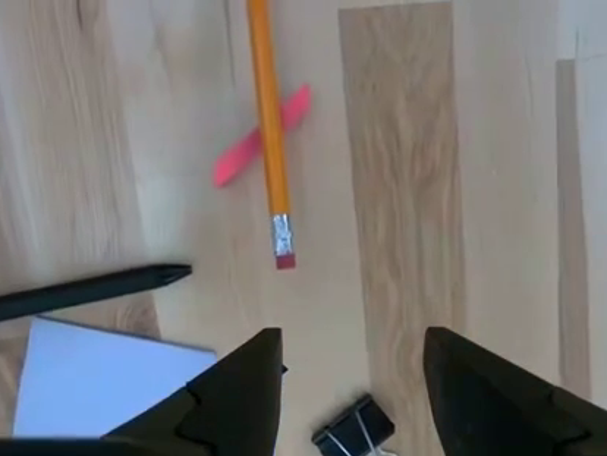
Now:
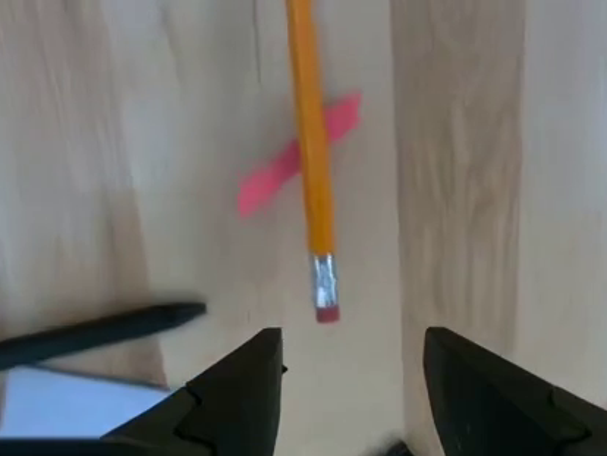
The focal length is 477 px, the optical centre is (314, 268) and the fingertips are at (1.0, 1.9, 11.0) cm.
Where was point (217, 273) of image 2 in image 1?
[200, 239]
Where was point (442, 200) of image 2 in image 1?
[391, 177]
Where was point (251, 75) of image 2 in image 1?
[224, 77]
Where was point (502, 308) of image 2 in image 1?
[451, 272]
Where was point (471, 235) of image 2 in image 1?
[418, 205]
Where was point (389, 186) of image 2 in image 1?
[343, 165]
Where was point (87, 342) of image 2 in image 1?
[95, 295]
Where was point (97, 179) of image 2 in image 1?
[104, 165]
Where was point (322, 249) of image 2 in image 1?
[279, 211]
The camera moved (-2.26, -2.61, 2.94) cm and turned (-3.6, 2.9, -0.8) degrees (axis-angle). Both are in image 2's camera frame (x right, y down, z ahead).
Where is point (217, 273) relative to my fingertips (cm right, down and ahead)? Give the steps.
Match in image 1: (200, 239)
Lens distortion: small
Corrected for the turn = (200, 239) rotated by (3.6, -2.9, 0.8) degrees = (174, 206)
Parallax in y = 206 − 273 = -67 px
Pixels from centre = 206 − 268 = -62 px
Depth = (focal length × move down − pixels from centre × move ahead) / parallax = (477 × (-2.61) − (-62) × 2.94) / (-67) = (-1244.97 − (-182.28)) / (-67) = -1062.69 / (-67) = 15.9 cm
Right of the camera = (x − centre x) × depth / focal length = (217 − 314) × 15.9 / 477 = -3.2 cm
Down from the camera = (y − centre y) × depth / focal length = (273 − 268) × 15.9 / 477 = 0.2 cm
Offset = (right, down, depth) − fingertips = (-3.2, 0.2, 15.9) − (1.0, 1.9, 11.0) = (-4.2, -1.7, 4.9) cm
Would closing now pinch that exact spot? no
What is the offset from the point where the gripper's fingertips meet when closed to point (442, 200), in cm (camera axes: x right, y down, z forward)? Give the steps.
Match in image 1: (391, 177)
Lens distortion: small
Corrected for the turn = (391, 177) rotated by (3.6, -2.9, 0.8) degrees = (369, 147)
Parallax in x = 369 − 442 = -73 px
Pixels from centre = 369 − 314 = 55 px
Depth = (focal length × move right − pixels from centre × move ahead) / parallax = (477 × (-2.26) − 55 × 2.94) / (-73) = (-1078.02 − 161.7) / (-73) = -1239.72 / (-73) = 17.0 cm
Right of the camera = (x − centre x) × depth / focal length = (442 − 314) × 17.0 / 477 = 4.6 cm
Down from the camera = (y − centre y) × depth / focal length = (200 − 268) × 17.0 / 477 = -2.4 cm
Offset = (right, down, depth) − fingertips = (4.6, -2.4, 17.0) − (1.0, 1.9, 11.0) = (3.6, -4.3, 6.0) cm
Would closing now pinch that exact spot? no
